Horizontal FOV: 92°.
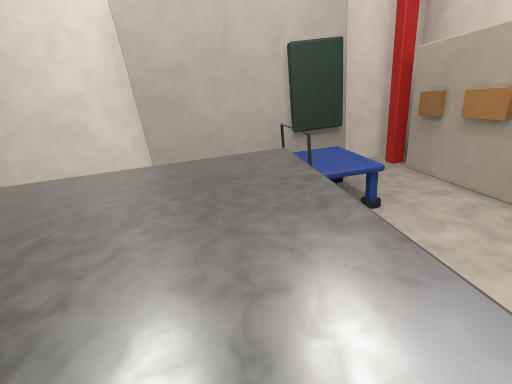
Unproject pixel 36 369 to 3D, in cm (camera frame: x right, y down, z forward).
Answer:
(-25.1, 20.3, 28.1)

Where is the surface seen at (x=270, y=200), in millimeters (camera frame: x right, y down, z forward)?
(39, 23, 657)

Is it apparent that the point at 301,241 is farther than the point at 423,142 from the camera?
No

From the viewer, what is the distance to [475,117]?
224.4 cm

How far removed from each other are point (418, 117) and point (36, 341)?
3647mm

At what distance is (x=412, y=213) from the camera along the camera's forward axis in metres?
2.177

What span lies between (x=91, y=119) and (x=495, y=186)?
15.046ft

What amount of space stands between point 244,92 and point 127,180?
2569 millimetres

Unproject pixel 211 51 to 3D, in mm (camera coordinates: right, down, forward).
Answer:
(-547, -1728, 3025)

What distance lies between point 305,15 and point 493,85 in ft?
6.912

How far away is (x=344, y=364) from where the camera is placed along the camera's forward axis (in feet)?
0.812

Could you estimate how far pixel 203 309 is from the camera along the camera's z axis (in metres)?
0.335

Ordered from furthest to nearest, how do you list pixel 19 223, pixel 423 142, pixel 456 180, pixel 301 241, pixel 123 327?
pixel 423 142
pixel 456 180
pixel 19 223
pixel 301 241
pixel 123 327

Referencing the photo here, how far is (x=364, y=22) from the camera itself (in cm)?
330.4

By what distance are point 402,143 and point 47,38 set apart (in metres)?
4.718

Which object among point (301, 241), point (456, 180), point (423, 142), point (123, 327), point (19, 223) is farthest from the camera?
point (423, 142)

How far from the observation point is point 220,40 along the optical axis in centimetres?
299.6

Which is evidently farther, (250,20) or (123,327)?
(250,20)

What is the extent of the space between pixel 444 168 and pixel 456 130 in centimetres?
42.5

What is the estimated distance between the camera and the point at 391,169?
3.324m

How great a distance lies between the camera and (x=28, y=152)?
3340mm

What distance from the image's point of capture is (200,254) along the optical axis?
0.458 meters
